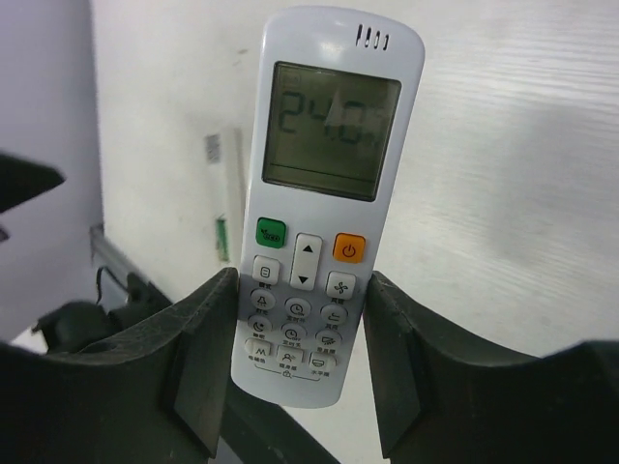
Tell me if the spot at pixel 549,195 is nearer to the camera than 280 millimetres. yep
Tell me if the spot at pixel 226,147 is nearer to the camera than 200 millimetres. nope
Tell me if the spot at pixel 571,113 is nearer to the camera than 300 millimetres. yep
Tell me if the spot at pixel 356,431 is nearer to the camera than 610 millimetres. yep
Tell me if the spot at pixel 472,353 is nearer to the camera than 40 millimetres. nope
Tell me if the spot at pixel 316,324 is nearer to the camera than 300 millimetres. yep
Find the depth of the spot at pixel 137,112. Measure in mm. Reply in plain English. The camera is 532 millimetres from the spot at pixel 137,112.
